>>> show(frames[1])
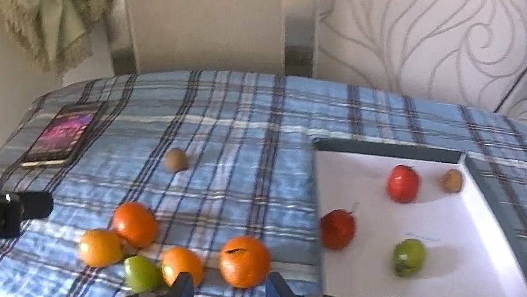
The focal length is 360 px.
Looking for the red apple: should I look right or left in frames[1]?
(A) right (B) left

(A)

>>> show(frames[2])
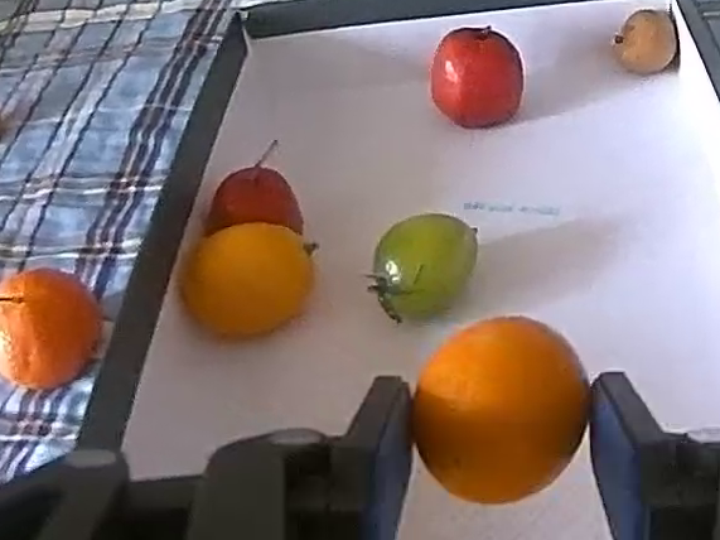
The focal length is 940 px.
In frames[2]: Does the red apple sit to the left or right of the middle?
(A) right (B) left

(A)

